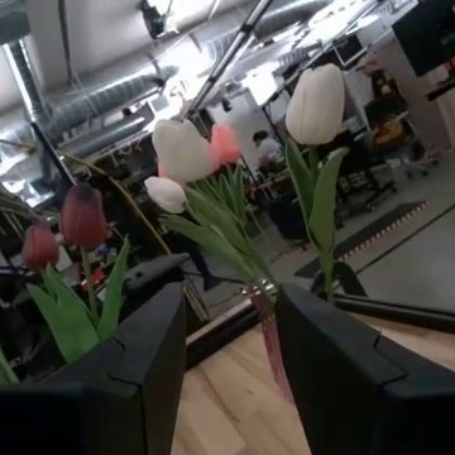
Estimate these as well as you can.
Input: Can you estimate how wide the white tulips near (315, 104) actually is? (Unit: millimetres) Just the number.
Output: 32
